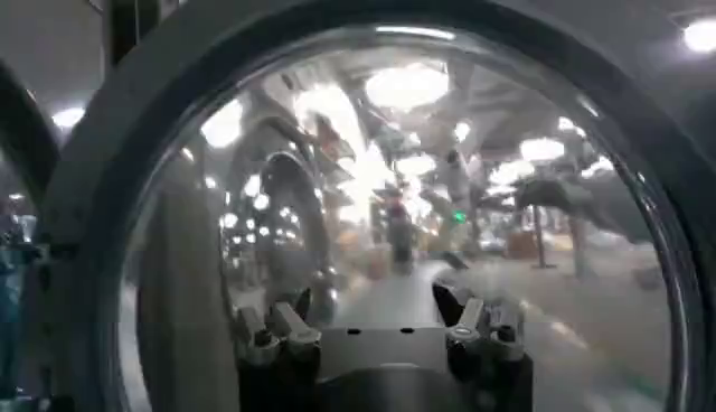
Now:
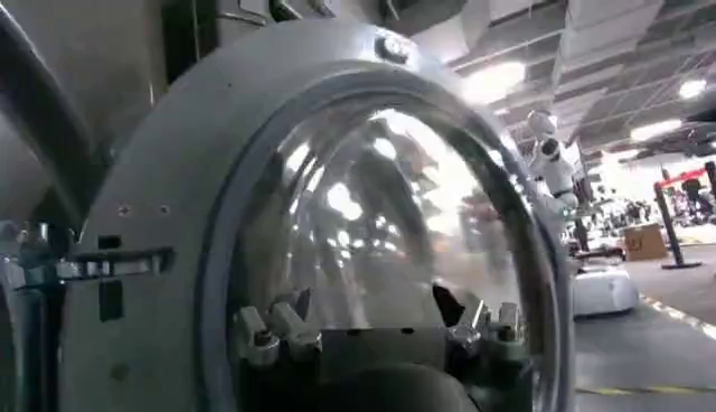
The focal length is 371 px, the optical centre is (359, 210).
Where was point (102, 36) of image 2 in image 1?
[72, 74]
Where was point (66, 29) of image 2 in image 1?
[47, 71]
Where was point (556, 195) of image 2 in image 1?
[455, 200]
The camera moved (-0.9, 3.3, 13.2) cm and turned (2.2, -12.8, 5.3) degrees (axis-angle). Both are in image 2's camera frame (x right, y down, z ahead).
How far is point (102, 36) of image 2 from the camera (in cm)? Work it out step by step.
In image 1: (72, 74)
Lens distortion: small
With the camera's turn undone = (72, 74) rotated by (-2.2, 12.8, -5.3) degrees = (180, 126)
Parallax in y = 126 - 36 = 90 px
Pixels from centre = 126 - 210 = -84 px
Depth = (focal length * move down - pixels from centre * move ahead) / parallax = (371 * 3.3 - (-84) * 13.2) / 90 = (1224.3 - (-1108.8)) / 90 = 2333.1 / 90 = 25.9 cm
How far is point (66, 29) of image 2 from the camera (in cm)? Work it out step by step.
In image 1: (47, 71)
Lens distortion: small
With the camera's turn undone = (47, 71) rotated by (-2.2, 12.8, -5.3) degrees = (162, 127)
Parallax in y = 127 - 29 = 98 px
Pixels from centre = 127 - 210 = -83 px
Depth = (focal length * move down - pixels from centre * move ahead) / parallax = (371 * 3.3 - (-83) * 13.2) / 98 = (1224.3 - (-1095.6)) / 98 = 2319.9 / 98 = 23.7 cm
